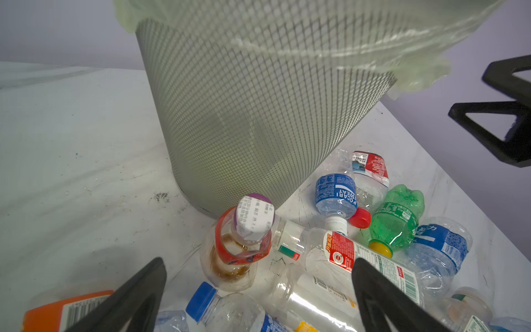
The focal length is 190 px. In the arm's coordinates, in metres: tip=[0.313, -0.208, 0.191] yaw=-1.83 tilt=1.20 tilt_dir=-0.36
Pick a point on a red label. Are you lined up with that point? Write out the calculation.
Red label: pixel (248, 258)
Spot straight below the gripper: (227, 304)
Gap right in the image ≈ 0.009 m
Gap up in the image ≈ 0.026 m
Image right, in the arm's axes = (cos(yaw), sin(yaw)) = (cos(-1.83), sin(-1.83)) = (-0.256, -0.967)
Image up, in the arm's axes = (-sin(yaw), cos(yaw)) = (0.967, -0.256)
Move = gap right * image right + gap up * image up = 0.009 * (-0.256, -0.967) + 0.026 * (0.967, -0.256) = (0.023, -0.015) m
Goal = tip + move = (0.313, -0.208) + (0.023, -0.015) = (0.336, -0.223) m
Length of the move = sqrt(0.023^2 + (-0.015)^2) = 0.027 m
Lined up (within 0.02 m)? 0.027 >= 0.02, so no
